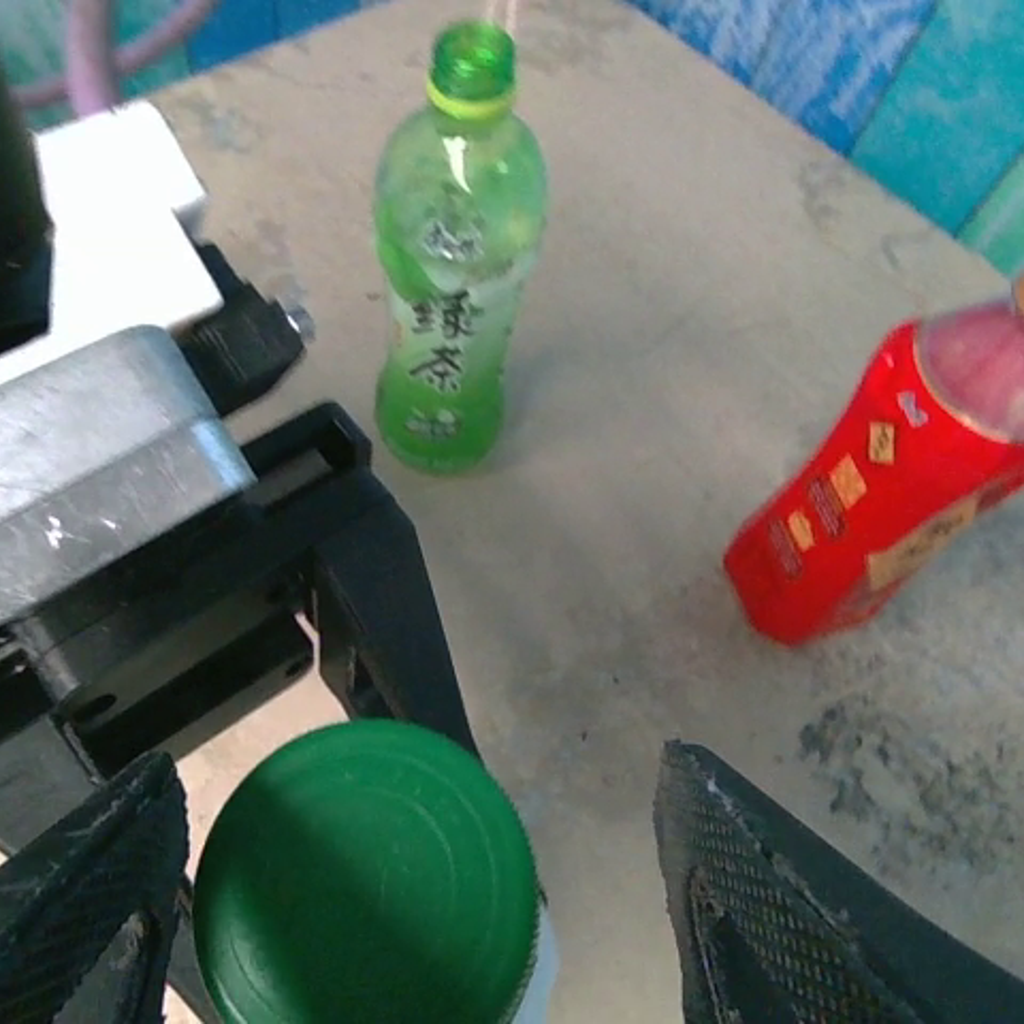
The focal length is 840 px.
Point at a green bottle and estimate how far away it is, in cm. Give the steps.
Position in the image: (453, 299)
Edges: (376, 236), (542, 236)
Apparent size = 542 - 376 = 166 px
Real size ≈ 6.3 cm
Depth = focal length * real size / apparent size = 840 * 6.3 / 166 = 31.9 cm
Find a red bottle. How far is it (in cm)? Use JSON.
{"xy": [890, 481], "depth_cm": 28.6}
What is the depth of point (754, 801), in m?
0.077
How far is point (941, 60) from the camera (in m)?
0.509
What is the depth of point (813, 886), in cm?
6.2
